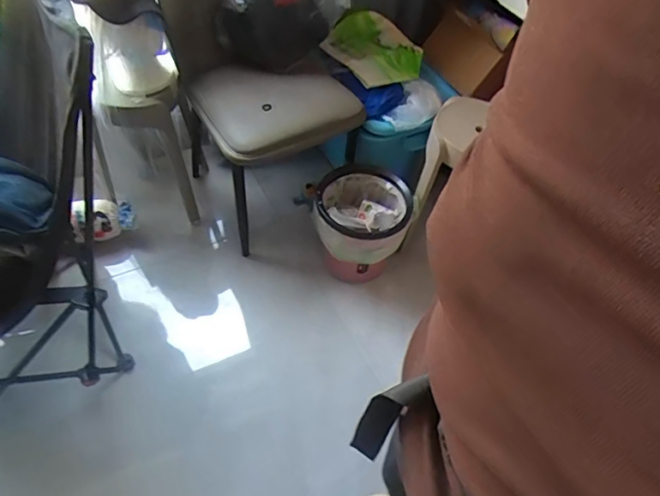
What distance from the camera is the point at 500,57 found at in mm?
1481

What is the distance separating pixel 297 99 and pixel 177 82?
1.052ft

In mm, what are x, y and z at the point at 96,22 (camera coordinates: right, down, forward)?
(-510, -491, 1053)

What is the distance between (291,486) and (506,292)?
1.162 m

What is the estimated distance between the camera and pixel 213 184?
171.8 centimetres

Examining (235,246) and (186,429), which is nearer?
(186,429)

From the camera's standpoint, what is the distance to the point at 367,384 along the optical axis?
1.356 meters

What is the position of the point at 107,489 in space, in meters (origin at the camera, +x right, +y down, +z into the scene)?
(-0.546, 0.592, 1.184)

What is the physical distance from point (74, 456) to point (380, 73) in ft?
4.357

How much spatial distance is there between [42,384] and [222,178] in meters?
0.883

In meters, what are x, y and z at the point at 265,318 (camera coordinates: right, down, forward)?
(-0.196, 0.214, 1.461)

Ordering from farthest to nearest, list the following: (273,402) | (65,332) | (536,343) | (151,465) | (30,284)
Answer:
(273,402) > (151,465) > (65,332) > (30,284) > (536,343)

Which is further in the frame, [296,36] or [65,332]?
[296,36]

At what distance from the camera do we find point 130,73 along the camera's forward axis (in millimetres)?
1166

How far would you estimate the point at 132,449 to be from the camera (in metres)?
1.235

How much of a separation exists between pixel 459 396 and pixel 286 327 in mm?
1191

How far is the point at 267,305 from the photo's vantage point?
4.834ft

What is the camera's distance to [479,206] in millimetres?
253

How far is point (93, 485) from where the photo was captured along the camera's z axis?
46.37 inches

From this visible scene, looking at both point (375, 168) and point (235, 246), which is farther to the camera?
point (235, 246)

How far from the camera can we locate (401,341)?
4.565ft

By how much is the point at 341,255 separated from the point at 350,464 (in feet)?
1.770

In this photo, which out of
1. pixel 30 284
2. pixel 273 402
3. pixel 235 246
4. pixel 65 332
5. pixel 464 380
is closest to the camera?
pixel 464 380
